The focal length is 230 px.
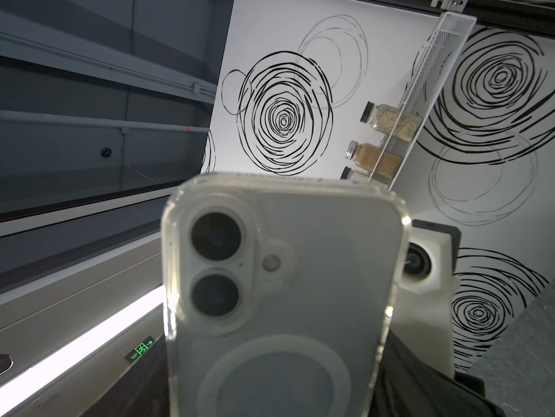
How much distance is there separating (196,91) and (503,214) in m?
2.891

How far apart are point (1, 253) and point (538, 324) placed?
2.847m

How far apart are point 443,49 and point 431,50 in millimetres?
30

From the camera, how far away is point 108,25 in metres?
2.026

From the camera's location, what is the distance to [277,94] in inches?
26.71

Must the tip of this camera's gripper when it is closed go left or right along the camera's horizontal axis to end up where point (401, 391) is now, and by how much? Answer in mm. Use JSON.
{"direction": "right", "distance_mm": 40}

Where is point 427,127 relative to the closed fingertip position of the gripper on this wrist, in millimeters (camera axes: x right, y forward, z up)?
(354, 456, 229)

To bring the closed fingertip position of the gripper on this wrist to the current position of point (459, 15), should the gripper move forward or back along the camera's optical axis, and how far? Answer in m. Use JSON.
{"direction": "forward", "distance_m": 0.313}

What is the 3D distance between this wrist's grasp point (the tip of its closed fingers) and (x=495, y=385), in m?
0.658

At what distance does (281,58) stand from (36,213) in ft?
5.554

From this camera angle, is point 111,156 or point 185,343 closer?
point 185,343

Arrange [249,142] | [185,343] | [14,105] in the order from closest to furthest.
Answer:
[185,343] → [249,142] → [14,105]

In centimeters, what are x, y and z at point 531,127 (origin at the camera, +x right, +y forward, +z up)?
(51.7, 47.8, 15.4)

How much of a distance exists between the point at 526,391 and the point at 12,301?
2.453 metres

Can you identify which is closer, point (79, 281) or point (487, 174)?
point (487, 174)

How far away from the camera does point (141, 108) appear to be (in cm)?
257.3

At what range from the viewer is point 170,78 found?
238.6cm

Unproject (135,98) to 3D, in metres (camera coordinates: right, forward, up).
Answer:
(-1.529, 2.475, 1.100)

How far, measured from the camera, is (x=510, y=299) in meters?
0.557

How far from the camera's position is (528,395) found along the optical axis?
16.22 inches

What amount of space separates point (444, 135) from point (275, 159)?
1.424 ft

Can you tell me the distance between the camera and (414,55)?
0.528 metres

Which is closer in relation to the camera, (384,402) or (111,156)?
(384,402)

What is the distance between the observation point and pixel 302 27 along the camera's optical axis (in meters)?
0.615

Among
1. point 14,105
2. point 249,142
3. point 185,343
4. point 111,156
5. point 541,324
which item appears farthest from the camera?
point 111,156

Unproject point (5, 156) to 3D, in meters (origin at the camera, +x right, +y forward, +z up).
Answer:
(-2.144, 1.806, 0.381)

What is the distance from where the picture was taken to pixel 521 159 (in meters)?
0.495
